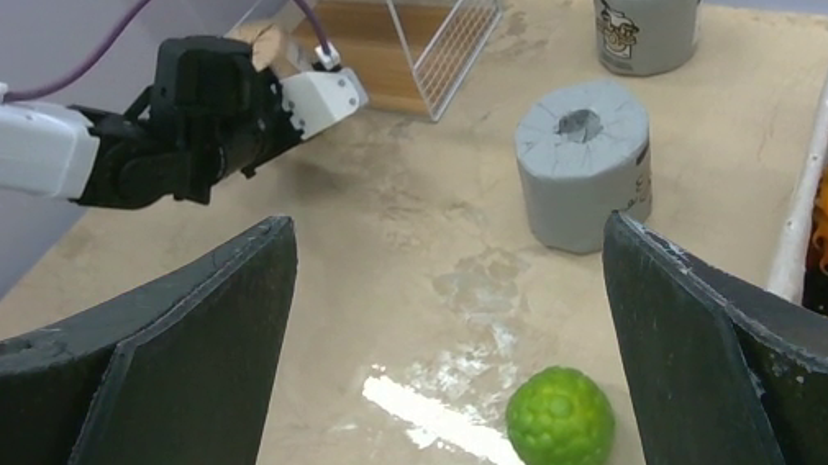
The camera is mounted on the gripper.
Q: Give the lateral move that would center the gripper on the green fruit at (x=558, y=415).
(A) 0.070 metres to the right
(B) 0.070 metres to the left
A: A
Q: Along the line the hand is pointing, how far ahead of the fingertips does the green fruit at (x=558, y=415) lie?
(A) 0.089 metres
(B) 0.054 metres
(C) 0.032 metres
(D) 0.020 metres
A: B
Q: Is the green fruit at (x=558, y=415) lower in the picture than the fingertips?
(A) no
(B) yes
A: B
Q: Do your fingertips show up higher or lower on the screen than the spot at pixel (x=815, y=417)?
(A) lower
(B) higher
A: B
